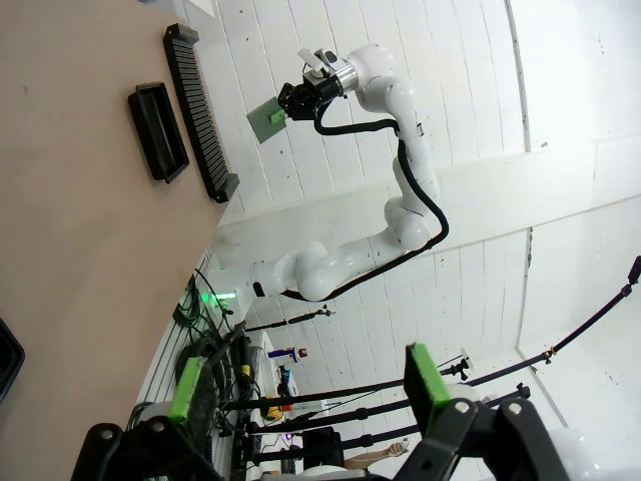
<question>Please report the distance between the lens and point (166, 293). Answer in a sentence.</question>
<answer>Point (166, 293) sits 57.8 cm from the camera.</answer>
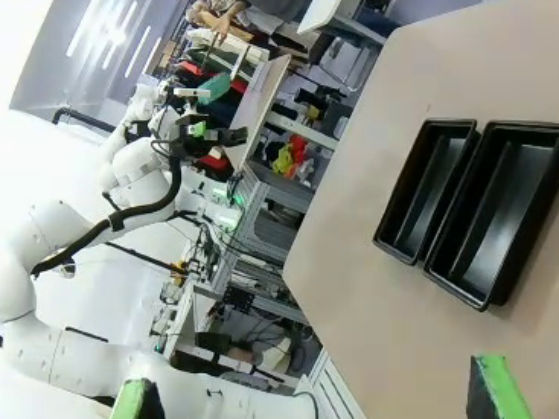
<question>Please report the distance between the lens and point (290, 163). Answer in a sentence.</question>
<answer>Point (290, 163) sits 442.7 cm from the camera.</answer>
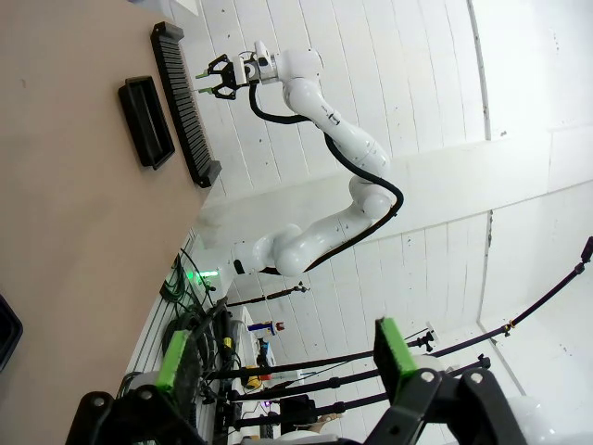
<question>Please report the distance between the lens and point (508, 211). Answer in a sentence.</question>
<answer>Point (508, 211) sits 230.5 cm from the camera.</answer>
